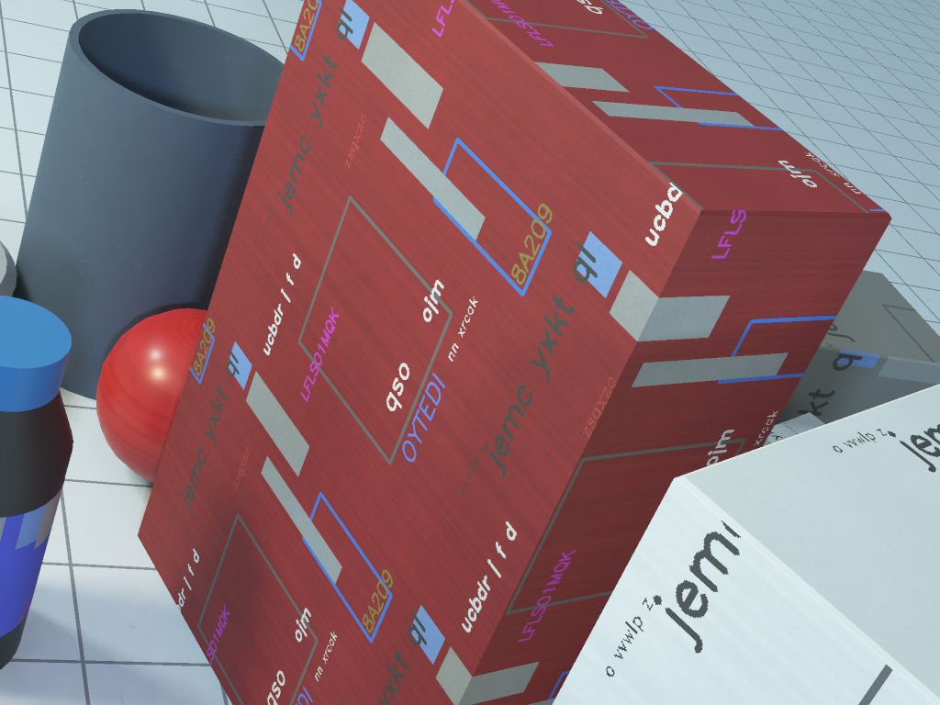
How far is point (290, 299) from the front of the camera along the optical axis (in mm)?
388

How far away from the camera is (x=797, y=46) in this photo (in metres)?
1.223

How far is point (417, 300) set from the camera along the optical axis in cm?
34.4

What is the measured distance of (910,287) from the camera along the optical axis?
87.0 cm

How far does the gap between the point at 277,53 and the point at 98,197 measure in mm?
367

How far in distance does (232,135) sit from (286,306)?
102mm

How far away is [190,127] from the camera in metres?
0.463

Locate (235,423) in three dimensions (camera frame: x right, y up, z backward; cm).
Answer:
(-6.5, -2.0, -41.4)

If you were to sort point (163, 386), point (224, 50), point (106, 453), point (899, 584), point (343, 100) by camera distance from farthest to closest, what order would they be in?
1. point (224, 50)
2. point (106, 453)
3. point (163, 386)
4. point (343, 100)
5. point (899, 584)

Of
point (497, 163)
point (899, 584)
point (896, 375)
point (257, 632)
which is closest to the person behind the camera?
point (899, 584)

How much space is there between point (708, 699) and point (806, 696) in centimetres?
1.6

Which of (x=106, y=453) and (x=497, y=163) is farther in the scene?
(x=106, y=453)

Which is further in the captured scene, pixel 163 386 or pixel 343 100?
pixel 163 386

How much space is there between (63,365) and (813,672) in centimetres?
22.7

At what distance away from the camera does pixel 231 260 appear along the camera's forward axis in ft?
1.349

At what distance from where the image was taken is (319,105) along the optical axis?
1.222ft

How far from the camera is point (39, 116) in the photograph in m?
0.671

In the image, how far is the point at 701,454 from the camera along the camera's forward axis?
32.7cm

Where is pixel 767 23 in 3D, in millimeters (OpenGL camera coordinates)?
(250, 276, -1251)

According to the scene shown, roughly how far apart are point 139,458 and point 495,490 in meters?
0.180

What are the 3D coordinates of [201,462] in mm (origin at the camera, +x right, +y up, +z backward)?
(-77, -32, -430)

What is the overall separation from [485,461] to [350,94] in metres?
0.099
